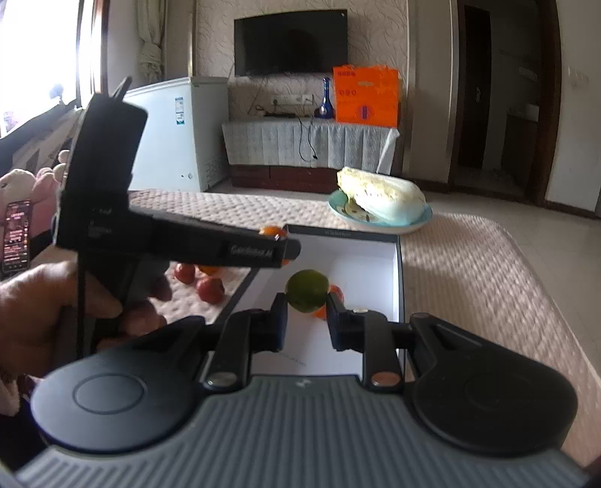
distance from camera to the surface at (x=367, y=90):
1.522 m.
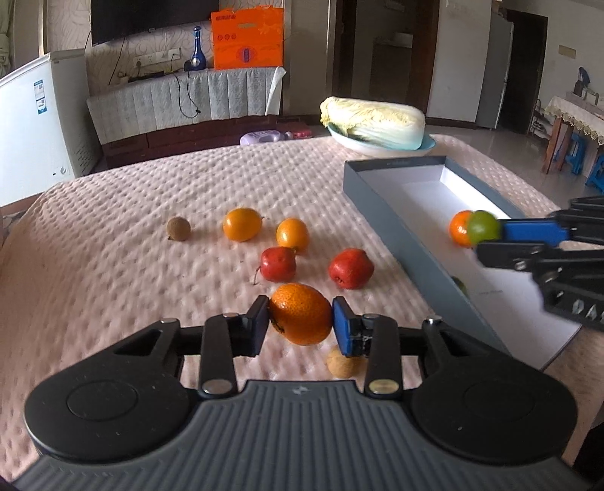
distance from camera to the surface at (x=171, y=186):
0.364 m.
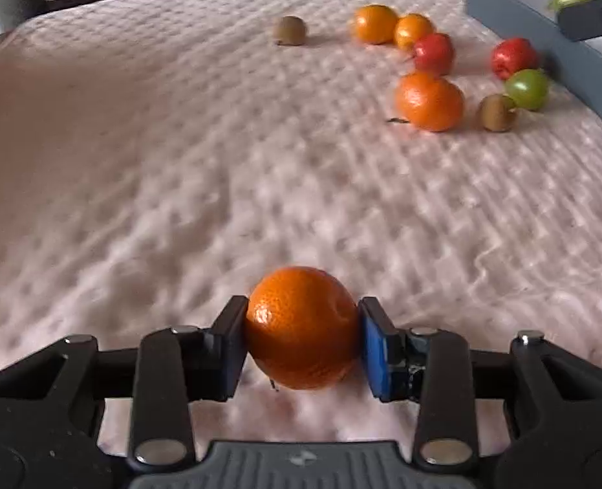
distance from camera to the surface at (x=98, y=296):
0.194 m.
